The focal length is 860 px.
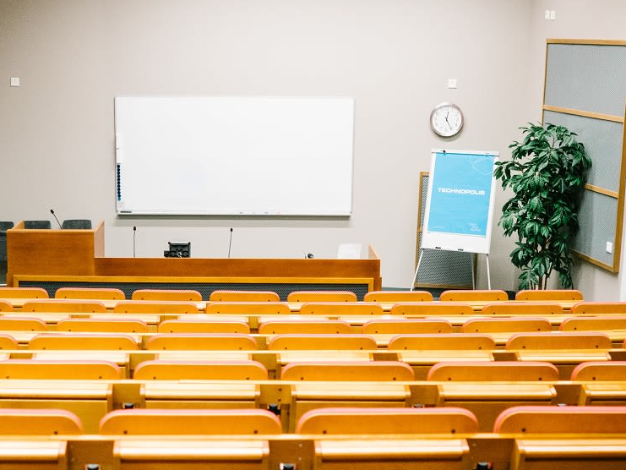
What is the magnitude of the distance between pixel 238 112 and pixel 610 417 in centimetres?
764

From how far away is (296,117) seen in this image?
10.6 metres

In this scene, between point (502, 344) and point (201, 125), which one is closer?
point (502, 344)

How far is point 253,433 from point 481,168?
24.1ft

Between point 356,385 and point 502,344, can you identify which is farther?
point 502,344

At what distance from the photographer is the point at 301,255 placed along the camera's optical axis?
10773mm

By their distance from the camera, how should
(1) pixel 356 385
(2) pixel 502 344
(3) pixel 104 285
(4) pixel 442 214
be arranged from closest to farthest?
1. (1) pixel 356 385
2. (2) pixel 502 344
3. (3) pixel 104 285
4. (4) pixel 442 214

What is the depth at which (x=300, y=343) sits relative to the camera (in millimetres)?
4711

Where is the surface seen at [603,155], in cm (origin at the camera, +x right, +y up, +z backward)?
(297, 83, -923)

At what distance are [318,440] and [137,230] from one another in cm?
793

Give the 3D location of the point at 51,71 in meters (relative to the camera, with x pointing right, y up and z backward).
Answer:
(-3.18, 1.99, -10.21)

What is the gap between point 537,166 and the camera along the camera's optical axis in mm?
9500

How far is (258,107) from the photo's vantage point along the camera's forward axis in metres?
10.5

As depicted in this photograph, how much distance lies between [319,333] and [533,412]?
6.67ft

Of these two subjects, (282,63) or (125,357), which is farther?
(282,63)

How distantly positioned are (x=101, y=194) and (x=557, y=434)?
801 cm

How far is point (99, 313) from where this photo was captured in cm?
612

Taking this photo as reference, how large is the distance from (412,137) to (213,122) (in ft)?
8.06

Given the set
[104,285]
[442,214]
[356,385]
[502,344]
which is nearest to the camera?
[356,385]

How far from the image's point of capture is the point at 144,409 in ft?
11.7

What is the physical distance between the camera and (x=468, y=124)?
1079 centimetres

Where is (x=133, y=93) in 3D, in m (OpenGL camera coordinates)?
(-2.20, 1.73, -10.38)

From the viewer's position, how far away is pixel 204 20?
406 inches
